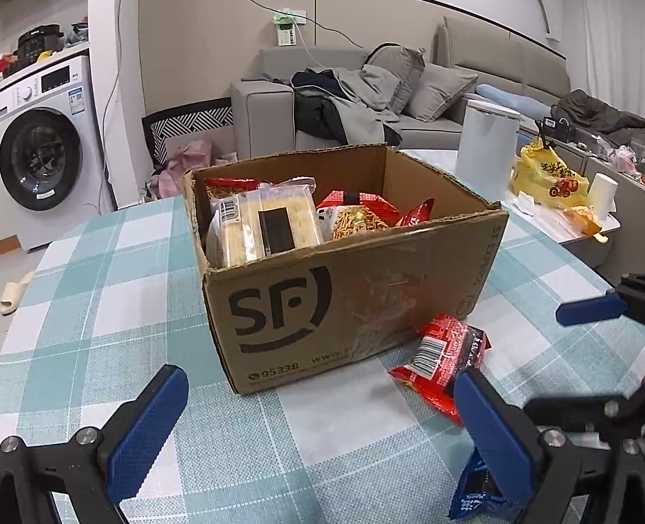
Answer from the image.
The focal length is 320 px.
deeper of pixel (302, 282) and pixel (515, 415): pixel (302, 282)
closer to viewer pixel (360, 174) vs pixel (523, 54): pixel (360, 174)
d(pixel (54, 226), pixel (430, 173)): 204.0 cm
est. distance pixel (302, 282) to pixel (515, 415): 13.2 cm
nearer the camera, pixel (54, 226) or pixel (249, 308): pixel (249, 308)
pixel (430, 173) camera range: 30.4 cm
